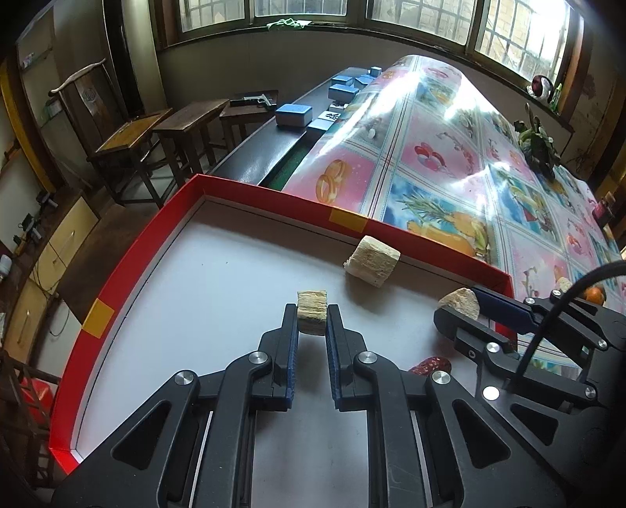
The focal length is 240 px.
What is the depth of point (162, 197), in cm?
118.7
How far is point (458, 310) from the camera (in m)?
0.13
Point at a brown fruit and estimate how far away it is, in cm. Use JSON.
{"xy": [433, 364], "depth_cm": 11.1}
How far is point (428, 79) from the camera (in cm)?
30.9
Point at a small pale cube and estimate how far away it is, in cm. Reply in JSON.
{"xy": [372, 262], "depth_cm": 13.9}
